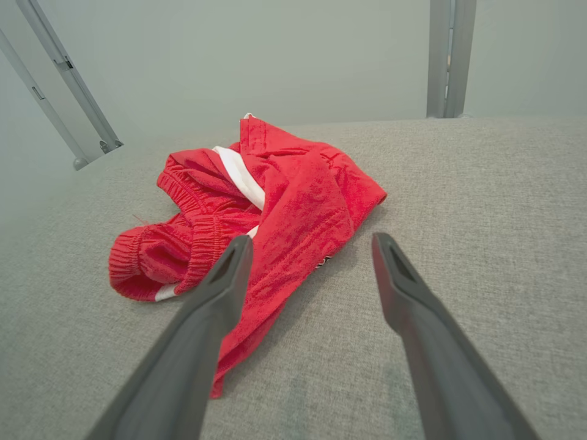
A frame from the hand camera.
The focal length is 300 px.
- camera-to-point at (x=328, y=324) distance: 17 centimetres
- 3D distance between the point at (x=328, y=324) and the point at (x=68, y=315): 21 centimetres
- d(the point at (x=556, y=385), the point at (x=390, y=220)): 13 centimetres
- nearest pick (the point at (x=556, y=385), the point at (x=289, y=77)): The point at (x=556, y=385)
